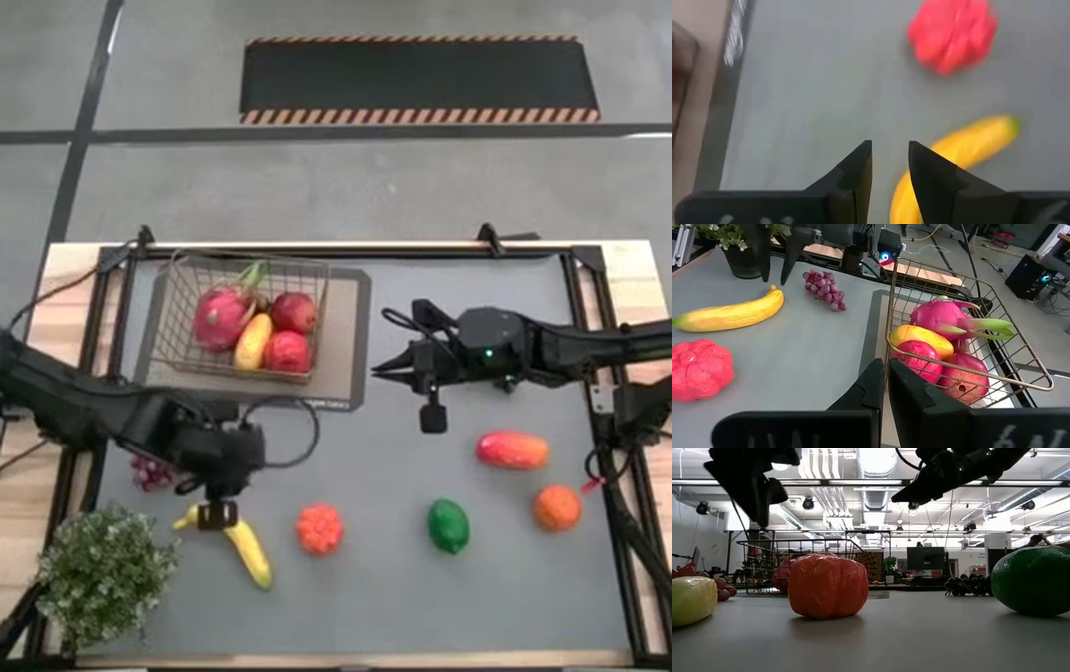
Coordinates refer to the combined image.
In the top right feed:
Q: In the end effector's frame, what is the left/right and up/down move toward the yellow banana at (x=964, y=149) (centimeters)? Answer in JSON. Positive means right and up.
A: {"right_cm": 7.5, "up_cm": -3.9}
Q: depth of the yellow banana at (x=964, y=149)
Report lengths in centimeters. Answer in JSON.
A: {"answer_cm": 18.6}
